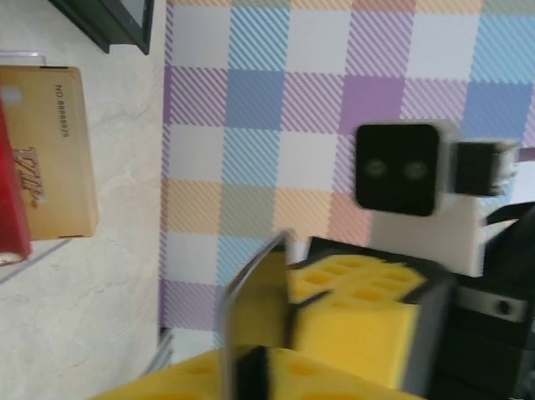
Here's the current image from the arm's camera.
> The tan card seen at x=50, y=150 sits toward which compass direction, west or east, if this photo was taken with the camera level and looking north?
west
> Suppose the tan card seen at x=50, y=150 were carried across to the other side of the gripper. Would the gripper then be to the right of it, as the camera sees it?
no
